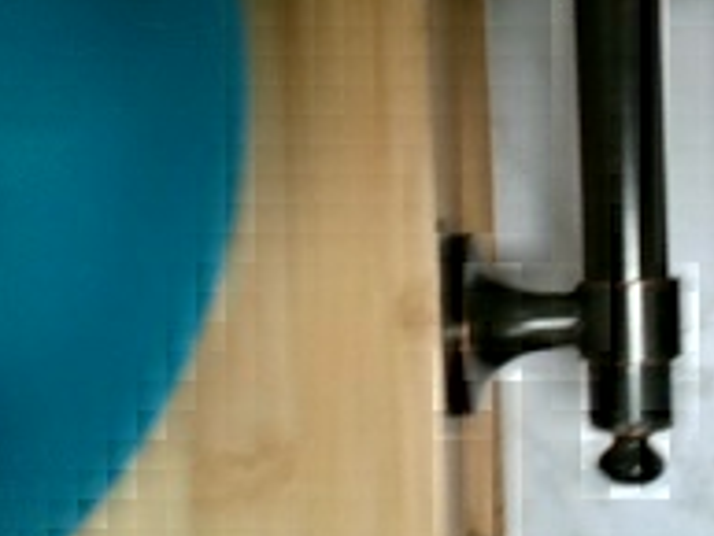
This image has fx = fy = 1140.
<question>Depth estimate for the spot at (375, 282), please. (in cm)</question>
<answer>roughly 23.3 centimetres</answer>
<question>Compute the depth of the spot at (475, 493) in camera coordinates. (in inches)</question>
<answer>roughly 12.0 inches</answer>
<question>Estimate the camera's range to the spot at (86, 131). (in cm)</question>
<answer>roughly 23.5 centimetres</answer>
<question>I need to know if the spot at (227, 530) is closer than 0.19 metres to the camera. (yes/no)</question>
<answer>no</answer>
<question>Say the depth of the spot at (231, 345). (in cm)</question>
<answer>roughly 23.9 centimetres</answer>
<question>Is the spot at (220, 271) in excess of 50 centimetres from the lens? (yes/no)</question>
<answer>no</answer>
